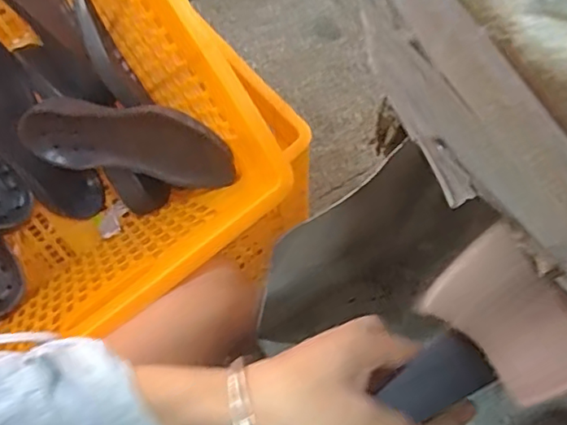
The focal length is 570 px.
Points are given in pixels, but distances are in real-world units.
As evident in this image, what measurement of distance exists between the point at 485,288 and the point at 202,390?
0.14m

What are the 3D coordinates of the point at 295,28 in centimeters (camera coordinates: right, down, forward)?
(2.7, -41.3, 129.9)

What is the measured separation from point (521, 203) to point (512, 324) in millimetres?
91

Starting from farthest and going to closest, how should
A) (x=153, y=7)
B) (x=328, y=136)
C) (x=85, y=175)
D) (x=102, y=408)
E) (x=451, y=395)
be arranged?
(x=328, y=136) → (x=85, y=175) → (x=153, y=7) → (x=451, y=395) → (x=102, y=408)

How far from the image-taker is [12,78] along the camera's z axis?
2.329 feet

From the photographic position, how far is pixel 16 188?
814 mm

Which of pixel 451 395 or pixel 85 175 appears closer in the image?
pixel 451 395

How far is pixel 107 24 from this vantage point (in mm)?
806

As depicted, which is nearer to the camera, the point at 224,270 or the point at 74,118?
the point at 224,270

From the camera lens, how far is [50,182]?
0.82m

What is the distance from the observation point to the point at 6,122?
74.2 cm

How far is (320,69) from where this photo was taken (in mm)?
1254

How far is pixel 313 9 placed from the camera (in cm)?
130.5

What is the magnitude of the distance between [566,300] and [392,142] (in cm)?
24.0

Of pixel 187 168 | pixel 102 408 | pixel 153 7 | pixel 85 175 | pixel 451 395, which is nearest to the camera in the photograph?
pixel 102 408

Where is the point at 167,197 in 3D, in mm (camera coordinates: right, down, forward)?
(-172, -21, 844)

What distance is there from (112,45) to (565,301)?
2.316 feet

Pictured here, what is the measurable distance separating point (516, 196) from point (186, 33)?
1.554 ft

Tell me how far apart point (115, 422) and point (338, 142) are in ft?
3.17

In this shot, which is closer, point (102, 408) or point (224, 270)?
point (102, 408)

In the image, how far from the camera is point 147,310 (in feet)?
1.83

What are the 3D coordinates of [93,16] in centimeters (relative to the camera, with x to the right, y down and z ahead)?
(-24.9, -25.5, 75.6)

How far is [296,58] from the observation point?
1.27 metres
